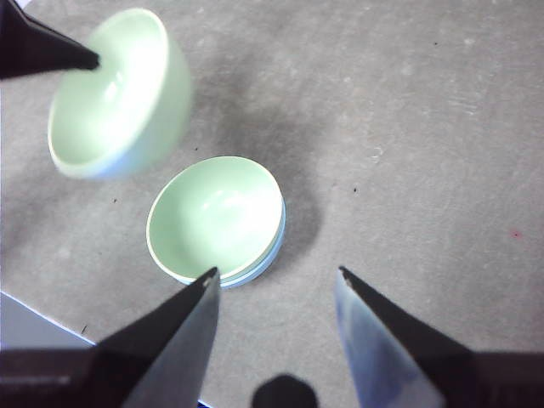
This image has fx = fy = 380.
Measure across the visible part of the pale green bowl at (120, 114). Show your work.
True span ~ 13.2 cm
Edge pixels: (76, 176), (168, 36)
Apparent span = sqrt((168 - 76)**2 + (176 - 36)**2) = 168 px
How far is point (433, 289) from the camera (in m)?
0.360
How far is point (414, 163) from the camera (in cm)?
42.5
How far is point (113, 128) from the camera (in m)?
0.352
